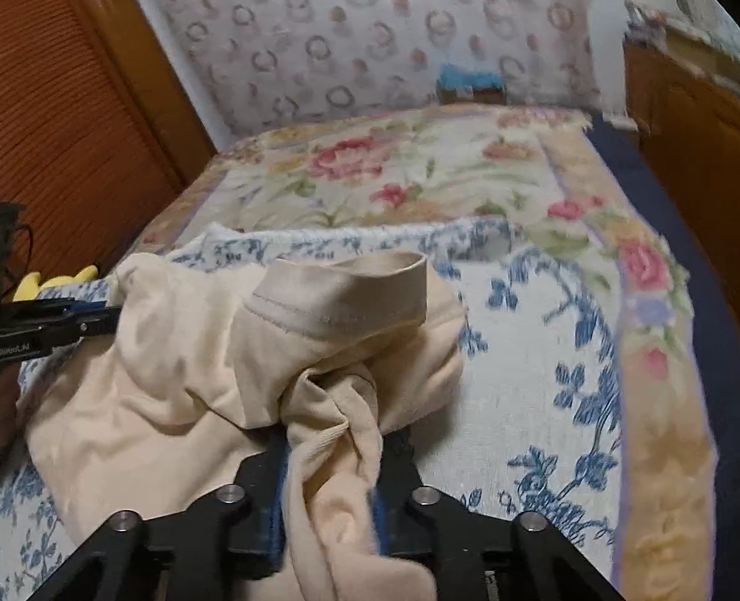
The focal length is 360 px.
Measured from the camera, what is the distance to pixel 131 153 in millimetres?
963

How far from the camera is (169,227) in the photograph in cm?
88.7

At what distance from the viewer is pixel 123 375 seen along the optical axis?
0.152 m

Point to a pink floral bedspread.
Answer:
[422,170]

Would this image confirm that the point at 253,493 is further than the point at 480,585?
Yes

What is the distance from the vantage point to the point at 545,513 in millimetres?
98

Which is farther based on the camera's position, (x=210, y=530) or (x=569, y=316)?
(x=569, y=316)

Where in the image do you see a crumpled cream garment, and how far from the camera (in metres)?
[173,368], 0.135 metres

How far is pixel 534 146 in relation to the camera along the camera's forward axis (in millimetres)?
821

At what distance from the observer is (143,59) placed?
1.335 meters

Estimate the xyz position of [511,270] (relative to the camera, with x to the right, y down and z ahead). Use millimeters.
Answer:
(75, -17, 178)

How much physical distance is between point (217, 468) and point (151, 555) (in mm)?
64

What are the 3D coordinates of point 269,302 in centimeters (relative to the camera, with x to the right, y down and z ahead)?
(-3.1, 0.0, 10.8)

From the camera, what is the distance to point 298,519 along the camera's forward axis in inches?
2.78

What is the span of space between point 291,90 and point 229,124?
492mm

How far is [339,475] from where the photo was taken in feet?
0.290

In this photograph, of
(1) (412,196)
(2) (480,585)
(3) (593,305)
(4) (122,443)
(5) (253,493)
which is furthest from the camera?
(1) (412,196)

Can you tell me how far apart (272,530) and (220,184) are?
118.1cm

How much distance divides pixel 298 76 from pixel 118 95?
1063 millimetres
